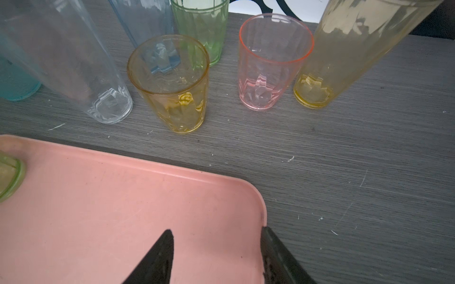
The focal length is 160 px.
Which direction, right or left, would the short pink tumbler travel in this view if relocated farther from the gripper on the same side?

right

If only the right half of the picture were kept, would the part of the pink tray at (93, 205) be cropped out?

yes

